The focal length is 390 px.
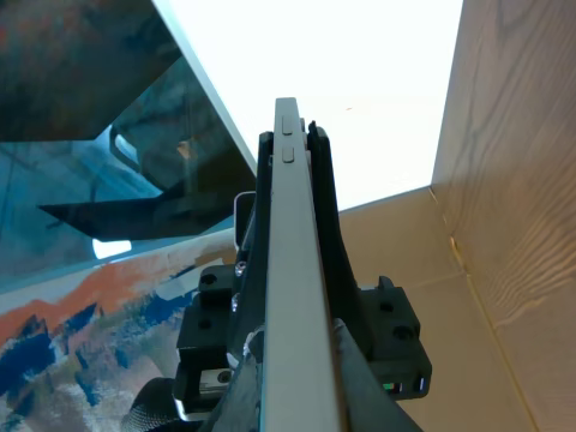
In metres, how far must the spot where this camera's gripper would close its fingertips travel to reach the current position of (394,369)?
0.065

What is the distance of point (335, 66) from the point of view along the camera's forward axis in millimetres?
551

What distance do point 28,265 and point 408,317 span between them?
1.244 m

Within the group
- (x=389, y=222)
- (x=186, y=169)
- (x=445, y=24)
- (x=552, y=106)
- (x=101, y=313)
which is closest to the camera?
(x=552, y=106)

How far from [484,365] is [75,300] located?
0.990 m

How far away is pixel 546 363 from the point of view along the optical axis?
1.828 ft

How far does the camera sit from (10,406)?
94.6 cm

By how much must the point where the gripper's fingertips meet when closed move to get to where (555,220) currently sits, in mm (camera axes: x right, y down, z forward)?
(299, -30, 335)

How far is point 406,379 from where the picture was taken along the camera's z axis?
14.4 centimetres

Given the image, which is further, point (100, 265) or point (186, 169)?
point (100, 265)

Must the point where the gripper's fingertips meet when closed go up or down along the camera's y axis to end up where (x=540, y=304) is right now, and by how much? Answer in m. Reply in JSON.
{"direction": "down", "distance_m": 0.086}

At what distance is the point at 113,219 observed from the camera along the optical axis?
94.6cm

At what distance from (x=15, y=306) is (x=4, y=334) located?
0.073m

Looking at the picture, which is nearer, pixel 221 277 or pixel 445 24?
pixel 221 277

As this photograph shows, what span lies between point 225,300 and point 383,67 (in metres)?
0.497

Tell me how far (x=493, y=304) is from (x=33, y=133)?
880mm

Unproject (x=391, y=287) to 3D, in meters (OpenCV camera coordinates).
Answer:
(0.051, 0.035, 0.189)

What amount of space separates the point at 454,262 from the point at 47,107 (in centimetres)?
83.7

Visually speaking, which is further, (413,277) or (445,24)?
(413,277)

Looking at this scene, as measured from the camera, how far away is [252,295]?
0.420 ft

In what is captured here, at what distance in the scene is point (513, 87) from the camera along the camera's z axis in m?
0.435

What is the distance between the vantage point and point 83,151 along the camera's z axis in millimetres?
730

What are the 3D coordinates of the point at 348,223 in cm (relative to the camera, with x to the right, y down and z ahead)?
(14.7, 1.9, 94.1)

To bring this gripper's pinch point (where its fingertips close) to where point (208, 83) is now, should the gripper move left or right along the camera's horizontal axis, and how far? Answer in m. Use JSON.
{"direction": "left", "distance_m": 0.118}

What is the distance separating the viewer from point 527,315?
22.65 inches

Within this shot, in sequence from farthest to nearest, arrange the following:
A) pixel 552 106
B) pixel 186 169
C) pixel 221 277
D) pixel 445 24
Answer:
pixel 186 169 → pixel 445 24 → pixel 552 106 → pixel 221 277

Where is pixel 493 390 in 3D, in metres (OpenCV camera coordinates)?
(0.401, 0.340, 0.749)
